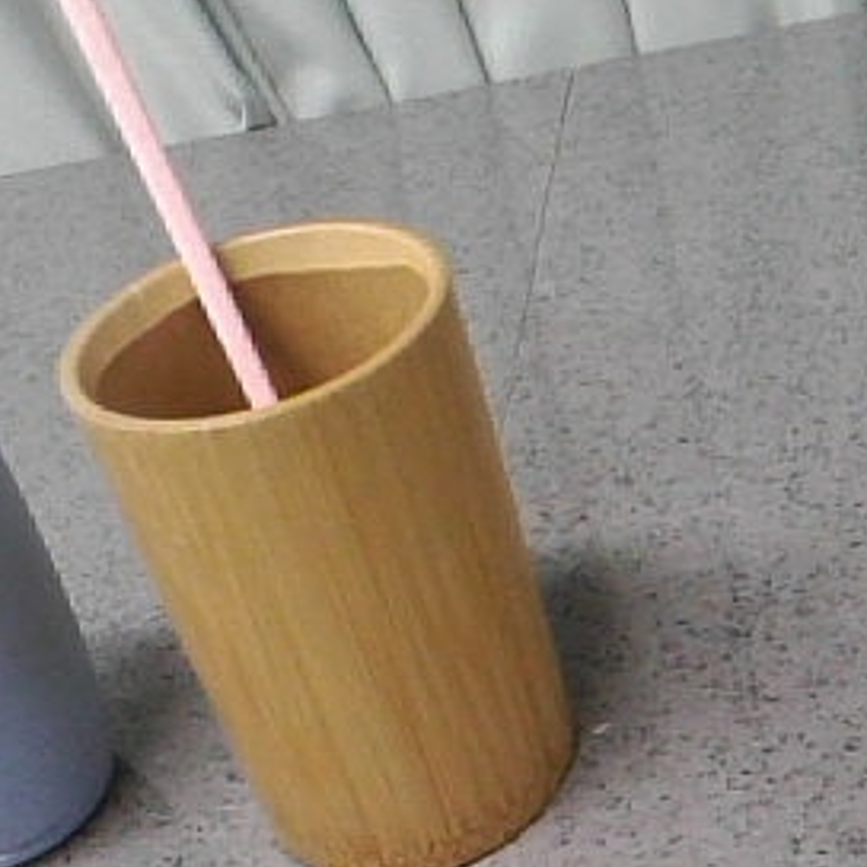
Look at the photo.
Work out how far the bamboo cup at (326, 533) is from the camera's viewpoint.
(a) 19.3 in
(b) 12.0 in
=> (b) 12.0 in
